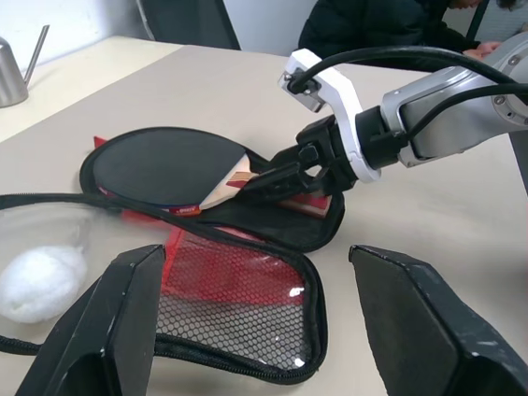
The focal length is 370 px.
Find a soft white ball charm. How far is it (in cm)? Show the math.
Position in the image: (38, 285)
Opposite edges: (39, 247), (39, 321)
Size in pixels = 321 - 247 = 74 px
Actual size ≈ 4.7 cm
Depth = focal length · actual size / size in pixels = 370 · 4.7 / 74 = 23.5 cm
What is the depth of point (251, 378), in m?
0.214
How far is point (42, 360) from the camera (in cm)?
6.1
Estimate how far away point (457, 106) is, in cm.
22.8
